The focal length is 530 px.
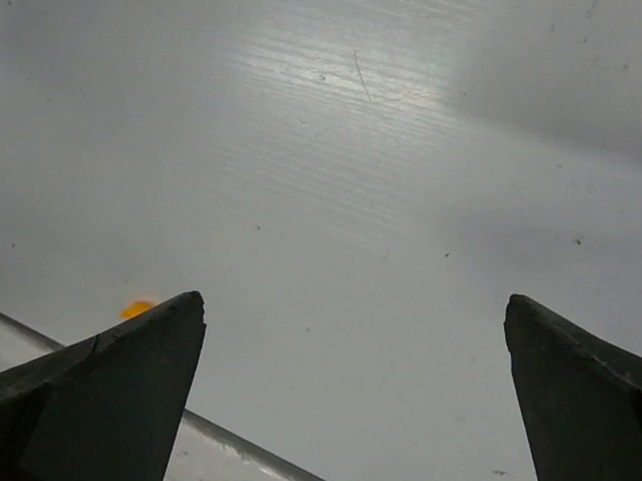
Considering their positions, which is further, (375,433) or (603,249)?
(375,433)

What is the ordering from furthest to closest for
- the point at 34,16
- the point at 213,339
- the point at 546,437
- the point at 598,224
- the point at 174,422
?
the point at 213,339 > the point at 34,16 > the point at 598,224 > the point at 174,422 > the point at 546,437

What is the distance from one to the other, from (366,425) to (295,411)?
0.176ft

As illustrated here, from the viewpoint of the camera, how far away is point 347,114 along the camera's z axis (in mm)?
234

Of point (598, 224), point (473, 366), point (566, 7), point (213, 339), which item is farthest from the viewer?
point (213, 339)

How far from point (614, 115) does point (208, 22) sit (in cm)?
17.9

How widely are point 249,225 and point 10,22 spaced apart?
0.178 meters

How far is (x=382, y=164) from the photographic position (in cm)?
23.6

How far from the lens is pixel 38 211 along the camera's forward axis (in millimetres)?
390

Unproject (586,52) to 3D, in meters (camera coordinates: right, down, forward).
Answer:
(0.093, -0.066, 0.176)

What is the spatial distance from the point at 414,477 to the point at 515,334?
0.235 metres

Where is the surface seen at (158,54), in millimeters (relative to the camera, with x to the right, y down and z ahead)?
(-80, -93, 270)

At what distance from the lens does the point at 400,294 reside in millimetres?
267

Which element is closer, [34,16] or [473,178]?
[473,178]

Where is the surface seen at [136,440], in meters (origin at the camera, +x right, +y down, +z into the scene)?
(-0.038, 0.041, 0.112)

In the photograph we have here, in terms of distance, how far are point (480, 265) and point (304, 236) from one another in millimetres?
93

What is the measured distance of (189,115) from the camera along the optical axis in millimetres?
279

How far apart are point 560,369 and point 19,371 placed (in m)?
0.100

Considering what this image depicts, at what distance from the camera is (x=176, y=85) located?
0.273 metres

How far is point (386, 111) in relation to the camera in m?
0.224

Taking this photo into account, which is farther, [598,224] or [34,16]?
[34,16]

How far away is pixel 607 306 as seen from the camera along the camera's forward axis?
0.215m

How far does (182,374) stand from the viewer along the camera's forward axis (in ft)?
0.453
